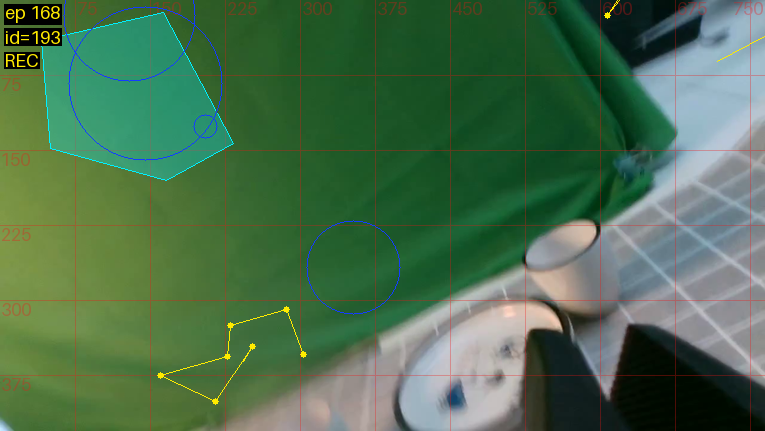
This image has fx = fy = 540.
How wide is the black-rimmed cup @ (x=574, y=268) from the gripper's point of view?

0.073 m.

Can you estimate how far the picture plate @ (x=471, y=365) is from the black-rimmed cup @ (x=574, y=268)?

0.145 m.

